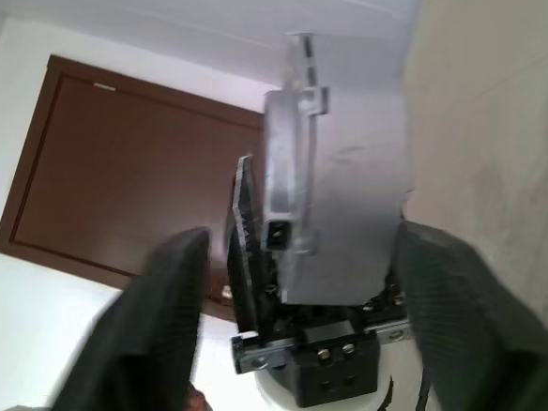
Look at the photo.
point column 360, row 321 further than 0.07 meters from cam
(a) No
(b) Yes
b
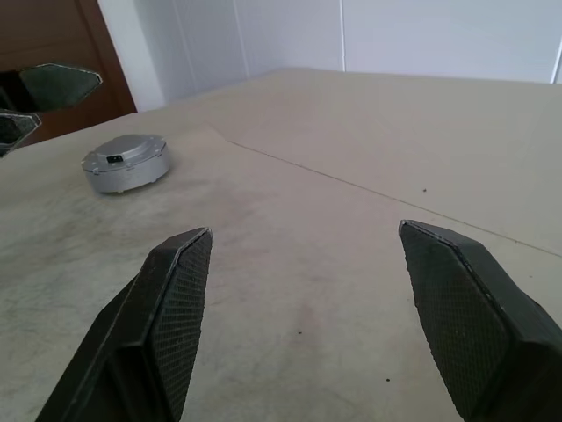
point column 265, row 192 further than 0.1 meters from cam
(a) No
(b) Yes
b
